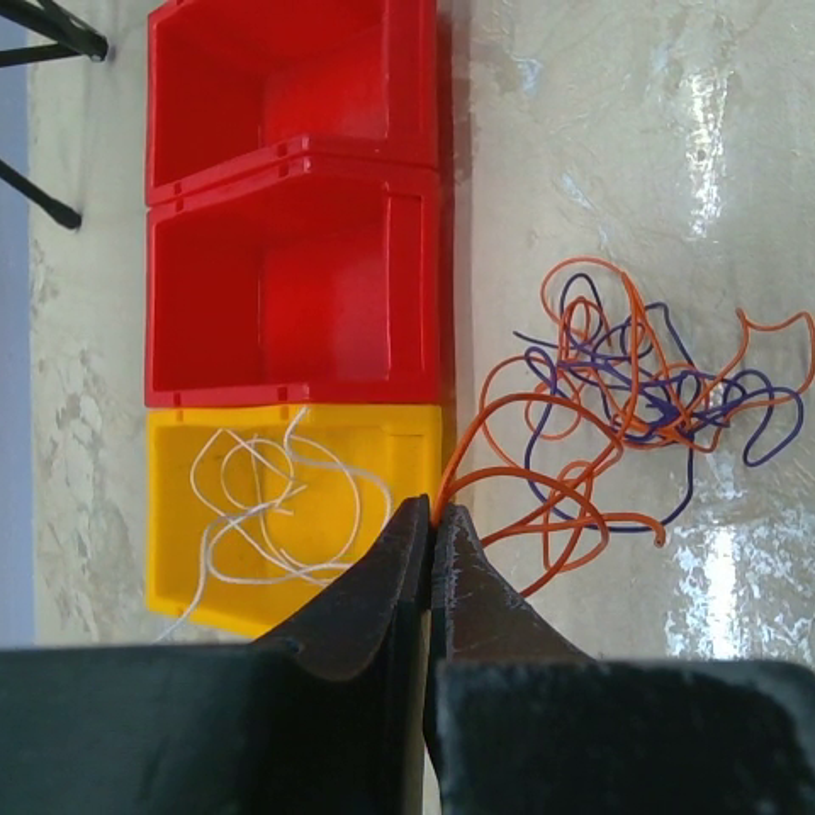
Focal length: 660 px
Q: For my lab report, what is the width of the red plastic bin at (294, 272)? Report lengths in cm. Roughly is fine.
A: 12 centimeters
Q: Checking: how far is the yellow plastic bin at (391, 442) from my camera right now? Report lengths in cm. Roughly is fine.
A: 33 centimeters
Q: how far away is the yellow plastic bin at (391, 442) from the red plastic bin at (294, 272)
Report lengths in cm. Roughly is fine.
A: 17 centimeters
